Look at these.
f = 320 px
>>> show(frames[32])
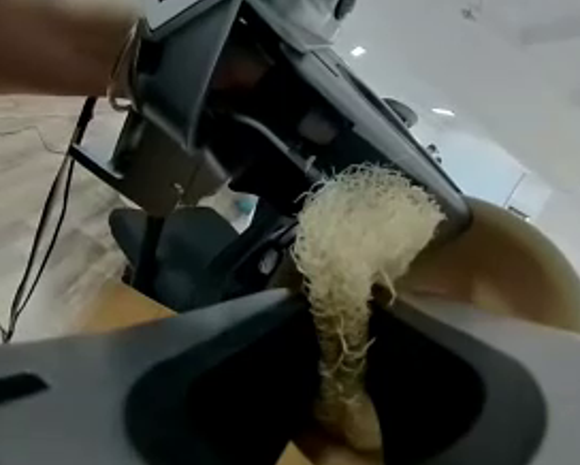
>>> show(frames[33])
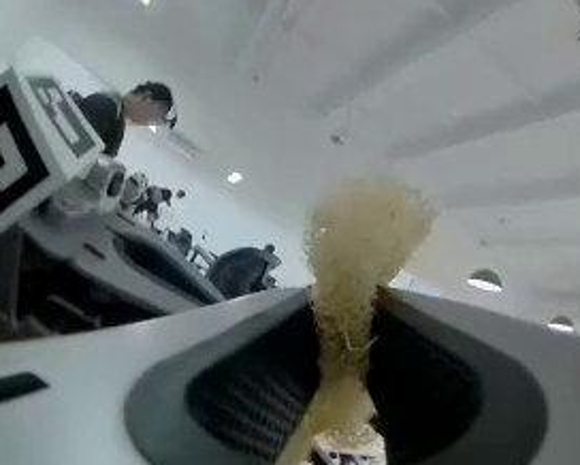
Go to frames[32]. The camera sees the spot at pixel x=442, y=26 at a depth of 13.4 feet.
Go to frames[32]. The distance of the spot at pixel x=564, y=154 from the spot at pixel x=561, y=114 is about 3.3 feet.
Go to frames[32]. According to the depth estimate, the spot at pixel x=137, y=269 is 3.2 feet from the camera.
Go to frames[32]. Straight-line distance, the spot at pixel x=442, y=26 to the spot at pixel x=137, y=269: 17.7 feet.
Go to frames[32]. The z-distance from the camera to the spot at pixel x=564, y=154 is 15.9 feet.
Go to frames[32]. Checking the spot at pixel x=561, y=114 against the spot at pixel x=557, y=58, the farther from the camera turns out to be the spot at pixel x=561, y=114.
